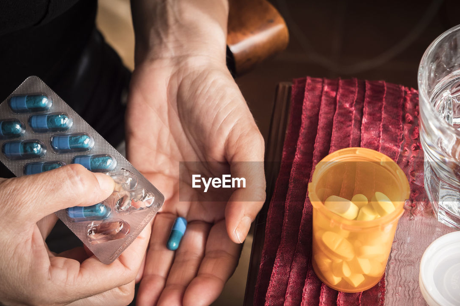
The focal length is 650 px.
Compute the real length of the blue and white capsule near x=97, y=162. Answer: 0.023 meters
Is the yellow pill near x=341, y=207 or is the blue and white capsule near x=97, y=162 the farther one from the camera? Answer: the blue and white capsule
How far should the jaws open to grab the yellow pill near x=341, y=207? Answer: 0.008 meters
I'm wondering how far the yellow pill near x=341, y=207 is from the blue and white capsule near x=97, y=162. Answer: 0.138 meters
